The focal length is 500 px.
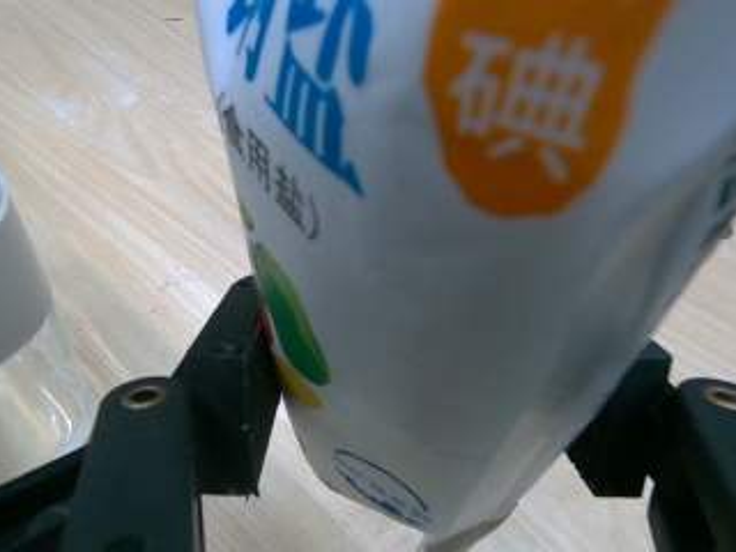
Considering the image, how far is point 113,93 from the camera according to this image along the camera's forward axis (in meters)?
0.334

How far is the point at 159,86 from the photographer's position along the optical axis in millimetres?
352

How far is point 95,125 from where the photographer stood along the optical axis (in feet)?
1.004

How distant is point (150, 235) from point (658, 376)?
236 mm

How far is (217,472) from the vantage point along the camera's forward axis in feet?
0.249

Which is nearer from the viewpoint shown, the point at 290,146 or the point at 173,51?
the point at 290,146

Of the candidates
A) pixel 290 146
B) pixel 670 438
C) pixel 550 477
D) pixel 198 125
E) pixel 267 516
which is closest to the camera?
pixel 290 146

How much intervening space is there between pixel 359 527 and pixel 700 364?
201 millimetres

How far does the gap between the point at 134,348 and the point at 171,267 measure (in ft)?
0.157

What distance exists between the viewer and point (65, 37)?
37.6cm

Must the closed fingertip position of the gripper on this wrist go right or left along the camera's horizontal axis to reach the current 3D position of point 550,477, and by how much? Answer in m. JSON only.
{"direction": "right", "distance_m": 0.067}

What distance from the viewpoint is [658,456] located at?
2.89 inches

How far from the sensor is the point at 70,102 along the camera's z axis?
31.8 cm

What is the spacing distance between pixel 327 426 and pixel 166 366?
14.7cm

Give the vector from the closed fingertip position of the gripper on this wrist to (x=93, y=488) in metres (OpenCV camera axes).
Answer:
(-0.035, 0.016, -0.061)

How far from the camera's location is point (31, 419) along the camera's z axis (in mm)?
177

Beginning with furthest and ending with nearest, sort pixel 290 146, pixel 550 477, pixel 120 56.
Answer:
pixel 120 56 → pixel 550 477 → pixel 290 146

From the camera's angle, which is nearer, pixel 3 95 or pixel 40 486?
pixel 40 486

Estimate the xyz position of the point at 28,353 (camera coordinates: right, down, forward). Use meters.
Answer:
(-0.135, 0.031, 0.195)

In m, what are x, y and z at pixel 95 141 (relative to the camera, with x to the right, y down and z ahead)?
(-0.164, -0.081, 0.295)

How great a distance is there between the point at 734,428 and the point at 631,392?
0.014 meters

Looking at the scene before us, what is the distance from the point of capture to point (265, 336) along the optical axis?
79mm

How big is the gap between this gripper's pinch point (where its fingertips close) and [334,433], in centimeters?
4.1

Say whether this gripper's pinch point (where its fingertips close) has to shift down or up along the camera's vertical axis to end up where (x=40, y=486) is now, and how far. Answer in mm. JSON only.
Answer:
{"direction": "down", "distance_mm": 20}

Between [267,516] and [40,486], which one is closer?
[40,486]

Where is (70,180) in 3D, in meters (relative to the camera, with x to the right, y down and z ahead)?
(-0.162, -0.052, 0.267)

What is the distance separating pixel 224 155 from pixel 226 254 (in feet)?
0.285
